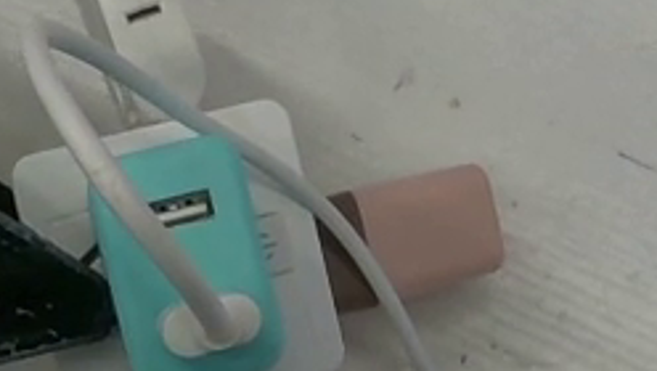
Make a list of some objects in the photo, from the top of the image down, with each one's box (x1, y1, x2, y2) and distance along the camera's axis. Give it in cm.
1. white charging cable: [24, 21, 262, 355], 16.2 cm
2. pink eraser: [323, 164, 503, 310], 23.5 cm

